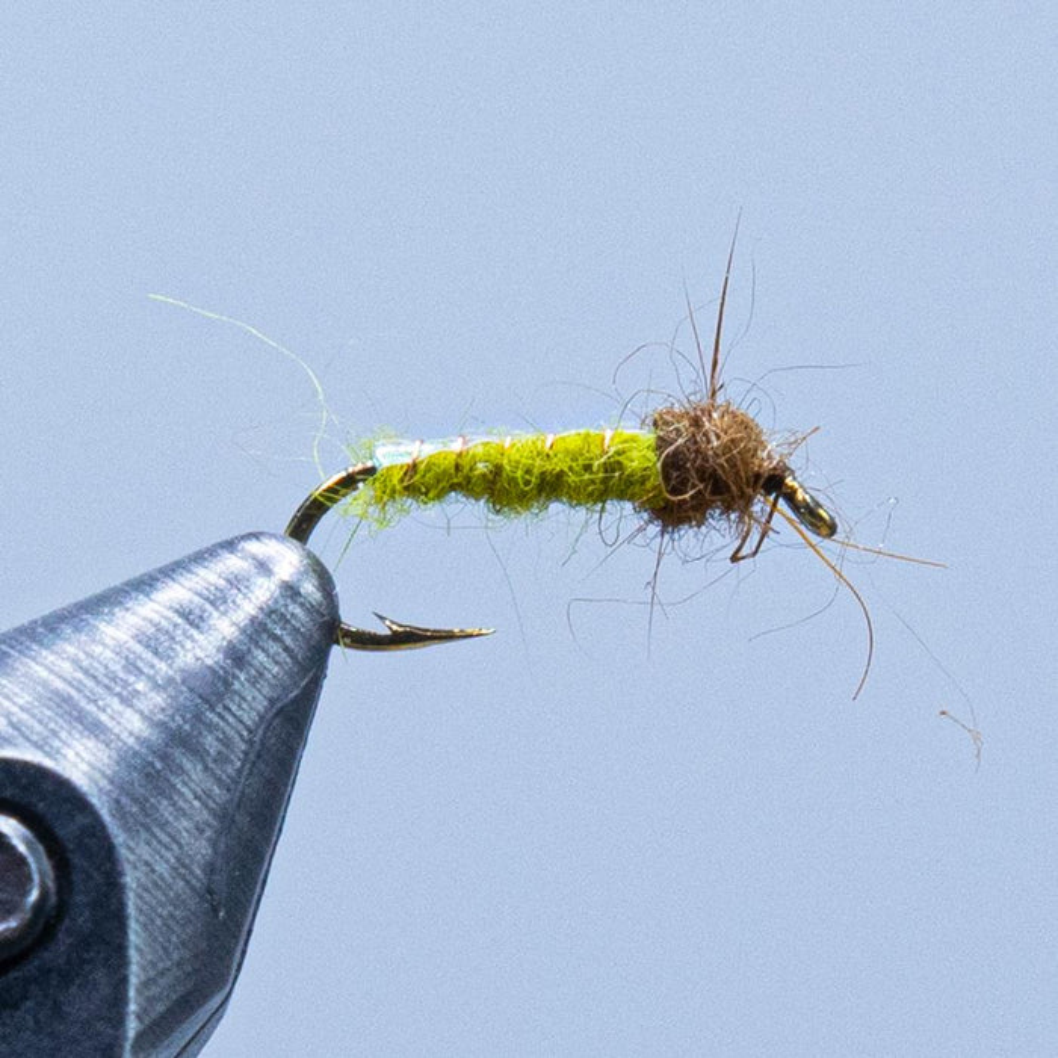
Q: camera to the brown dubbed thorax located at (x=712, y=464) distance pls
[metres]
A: 0.047 m
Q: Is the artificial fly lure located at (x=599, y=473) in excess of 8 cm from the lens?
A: nope
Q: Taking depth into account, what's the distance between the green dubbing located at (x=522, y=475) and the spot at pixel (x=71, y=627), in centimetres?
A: 1.2 cm
